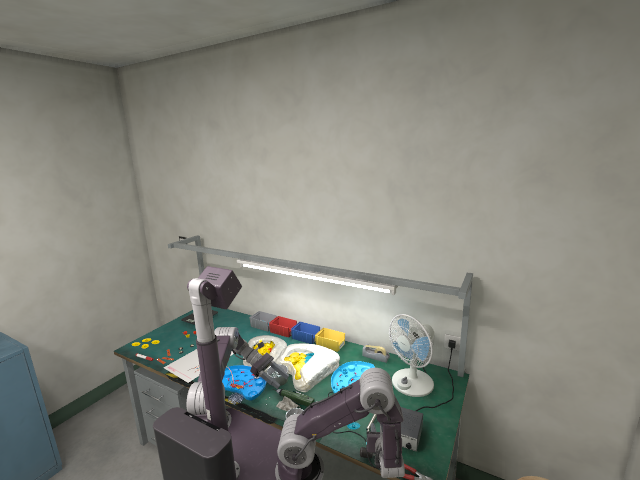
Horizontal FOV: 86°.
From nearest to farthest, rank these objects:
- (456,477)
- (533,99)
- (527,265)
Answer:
(533,99) < (527,265) < (456,477)

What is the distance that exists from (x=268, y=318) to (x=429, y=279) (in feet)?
3.864

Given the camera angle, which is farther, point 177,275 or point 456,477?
point 177,275

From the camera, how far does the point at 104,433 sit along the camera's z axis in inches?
97.88

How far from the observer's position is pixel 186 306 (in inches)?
118.03

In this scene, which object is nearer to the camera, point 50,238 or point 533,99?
point 533,99

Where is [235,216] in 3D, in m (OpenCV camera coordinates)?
(-0.603, -0.168, 2.445)

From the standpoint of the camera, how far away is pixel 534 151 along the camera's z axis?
1.482 meters

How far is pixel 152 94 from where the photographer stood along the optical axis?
255.5cm

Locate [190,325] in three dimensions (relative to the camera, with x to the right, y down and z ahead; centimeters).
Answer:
(-92.8, 61.2, 245.5)

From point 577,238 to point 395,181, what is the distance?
0.844 metres

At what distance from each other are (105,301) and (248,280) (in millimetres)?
1259

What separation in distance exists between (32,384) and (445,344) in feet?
7.878

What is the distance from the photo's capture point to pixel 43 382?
2466 millimetres

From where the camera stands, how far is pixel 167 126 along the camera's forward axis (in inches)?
100.79

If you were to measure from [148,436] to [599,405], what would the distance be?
264.2 cm

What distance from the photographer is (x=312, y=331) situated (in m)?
2.270

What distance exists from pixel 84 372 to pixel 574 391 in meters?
3.271

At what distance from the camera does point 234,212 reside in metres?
2.440

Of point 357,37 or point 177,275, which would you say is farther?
point 177,275

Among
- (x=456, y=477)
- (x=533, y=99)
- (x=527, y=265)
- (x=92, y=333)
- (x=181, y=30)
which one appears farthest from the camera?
(x=92, y=333)

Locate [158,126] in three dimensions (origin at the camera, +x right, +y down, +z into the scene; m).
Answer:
(-1.229, -0.864, 2.608)

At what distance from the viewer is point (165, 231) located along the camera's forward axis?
2883 mm
